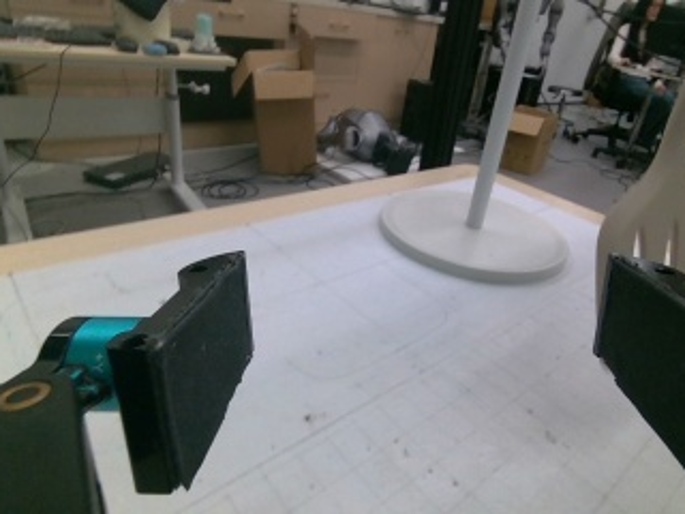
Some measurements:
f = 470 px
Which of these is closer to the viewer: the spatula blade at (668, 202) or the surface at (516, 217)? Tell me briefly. It looks like the spatula blade at (668, 202) is nearer.
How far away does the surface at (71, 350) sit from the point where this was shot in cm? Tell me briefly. Depth: 7.8 centimeters.
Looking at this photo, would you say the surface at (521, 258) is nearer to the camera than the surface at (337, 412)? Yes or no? no
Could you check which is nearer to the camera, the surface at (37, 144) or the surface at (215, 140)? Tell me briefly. The surface at (37, 144).
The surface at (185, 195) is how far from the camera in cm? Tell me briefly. It's 196.2 centimeters away.
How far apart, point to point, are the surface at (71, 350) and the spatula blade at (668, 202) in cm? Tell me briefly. Roughly 24.9 centimeters.
